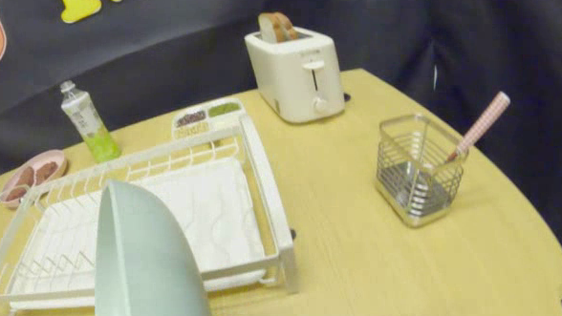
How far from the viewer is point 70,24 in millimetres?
586

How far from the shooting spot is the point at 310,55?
0.497m

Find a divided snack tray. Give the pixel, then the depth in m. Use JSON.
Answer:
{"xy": [205, 115], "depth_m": 0.684}

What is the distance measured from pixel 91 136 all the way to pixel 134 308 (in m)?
0.583

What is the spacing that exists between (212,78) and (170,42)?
0.161m

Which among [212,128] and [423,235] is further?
[212,128]

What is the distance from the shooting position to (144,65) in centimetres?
71.8

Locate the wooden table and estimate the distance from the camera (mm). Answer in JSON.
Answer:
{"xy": [387, 305], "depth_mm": 249}

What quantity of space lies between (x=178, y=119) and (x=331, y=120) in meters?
0.359

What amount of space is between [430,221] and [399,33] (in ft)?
2.526

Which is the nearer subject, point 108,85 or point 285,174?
point 285,174

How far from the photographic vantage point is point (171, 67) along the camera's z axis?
0.745m

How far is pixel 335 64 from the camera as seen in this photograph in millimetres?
513

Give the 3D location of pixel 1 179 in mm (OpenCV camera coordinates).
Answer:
(-820, 37, 639)

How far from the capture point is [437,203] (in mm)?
331

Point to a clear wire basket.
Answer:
[418,169]

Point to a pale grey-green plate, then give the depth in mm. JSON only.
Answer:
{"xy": [155, 314], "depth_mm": 76}

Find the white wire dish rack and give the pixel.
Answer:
(225,217)

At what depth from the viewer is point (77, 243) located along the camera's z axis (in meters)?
0.357

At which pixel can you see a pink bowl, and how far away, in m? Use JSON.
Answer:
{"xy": [33, 174], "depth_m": 0.583}

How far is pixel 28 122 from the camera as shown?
0.668 m

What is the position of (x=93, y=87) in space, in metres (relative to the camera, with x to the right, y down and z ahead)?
(-0.481, -0.242, 0.700)

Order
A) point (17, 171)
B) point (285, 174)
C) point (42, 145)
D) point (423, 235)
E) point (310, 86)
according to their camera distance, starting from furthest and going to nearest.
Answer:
point (42, 145), point (17, 171), point (310, 86), point (285, 174), point (423, 235)
